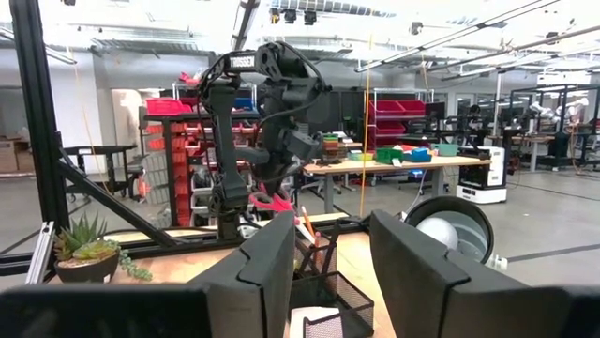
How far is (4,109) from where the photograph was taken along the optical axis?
182.82 inches

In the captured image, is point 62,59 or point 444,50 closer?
point 62,59

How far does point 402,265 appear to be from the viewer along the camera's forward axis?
0.08 m

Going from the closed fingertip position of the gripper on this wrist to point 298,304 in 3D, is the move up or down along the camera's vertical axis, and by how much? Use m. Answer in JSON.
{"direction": "down", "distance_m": 0.199}

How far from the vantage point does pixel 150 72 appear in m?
5.05

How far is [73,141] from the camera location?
478.4cm

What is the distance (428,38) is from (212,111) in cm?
531.3

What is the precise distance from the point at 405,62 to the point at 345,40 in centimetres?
126.4

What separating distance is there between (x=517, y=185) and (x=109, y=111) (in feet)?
22.07

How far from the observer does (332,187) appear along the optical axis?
108.40 inches

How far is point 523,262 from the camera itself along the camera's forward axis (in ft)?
7.87

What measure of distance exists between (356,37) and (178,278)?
195.98 inches

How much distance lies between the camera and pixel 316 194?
404.8 centimetres

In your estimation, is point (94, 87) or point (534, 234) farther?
point (94, 87)

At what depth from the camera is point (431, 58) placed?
17.615ft

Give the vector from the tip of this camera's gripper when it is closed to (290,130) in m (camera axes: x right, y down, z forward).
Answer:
(-0.030, -0.091, 0.444)

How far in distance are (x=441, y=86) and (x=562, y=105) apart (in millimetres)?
2004

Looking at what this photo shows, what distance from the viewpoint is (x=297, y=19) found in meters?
4.34

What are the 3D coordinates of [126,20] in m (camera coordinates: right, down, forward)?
(-2.353, -2.024, 4.046)

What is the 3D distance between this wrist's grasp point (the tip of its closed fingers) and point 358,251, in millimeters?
642

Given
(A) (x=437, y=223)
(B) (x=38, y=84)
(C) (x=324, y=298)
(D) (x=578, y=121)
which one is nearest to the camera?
(A) (x=437, y=223)

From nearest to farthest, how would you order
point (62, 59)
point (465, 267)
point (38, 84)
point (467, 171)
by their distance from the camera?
point (465, 267) → point (38, 84) → point (467, 171) → point (62, 59)

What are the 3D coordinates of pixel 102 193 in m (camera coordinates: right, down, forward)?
(-0.427, 0.049, 0.648)

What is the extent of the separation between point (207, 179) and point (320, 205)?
5.740ft

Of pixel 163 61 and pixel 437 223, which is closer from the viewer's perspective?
pixel 437 223

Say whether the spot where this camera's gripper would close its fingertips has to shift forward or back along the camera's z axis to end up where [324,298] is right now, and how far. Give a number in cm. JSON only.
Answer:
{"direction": "forward", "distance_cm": 40.7}

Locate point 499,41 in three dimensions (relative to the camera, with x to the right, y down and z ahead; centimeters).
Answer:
(339.7, -221.3, 516.1)
